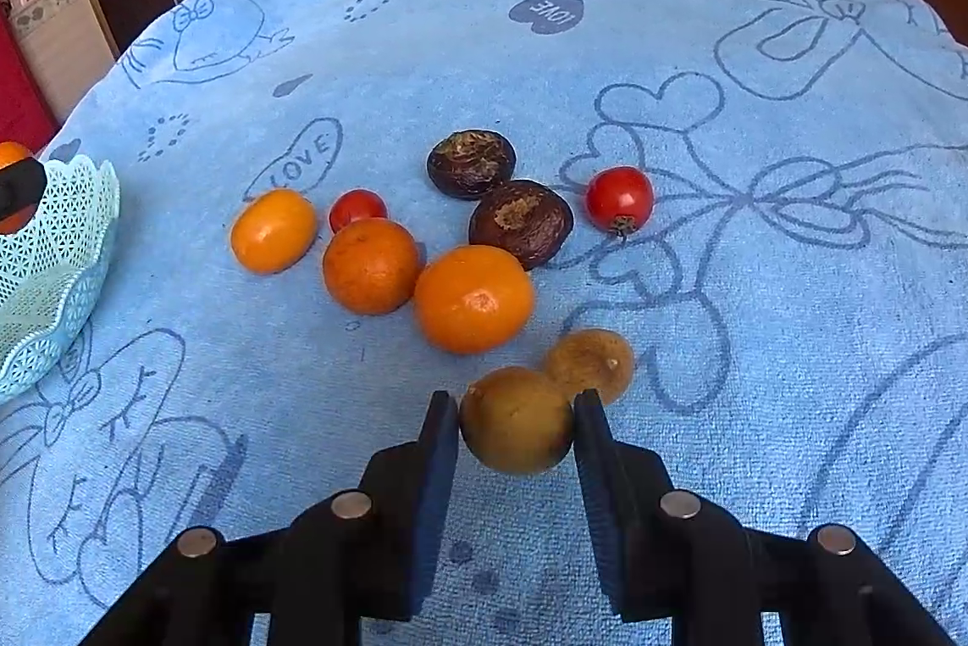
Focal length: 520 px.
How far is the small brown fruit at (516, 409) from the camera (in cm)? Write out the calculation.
Physical size ≈ 2.5 cm
Edge pixels: (516, 367), (516, 474)
Size in pixels = 474 - 367 = 107 px
Distance = focal length * physical size / size in pixels = 520 * 2.5 / 107 = 12.1 cm
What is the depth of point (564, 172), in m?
0.247
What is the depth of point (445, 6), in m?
0.425
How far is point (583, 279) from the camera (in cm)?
20.1
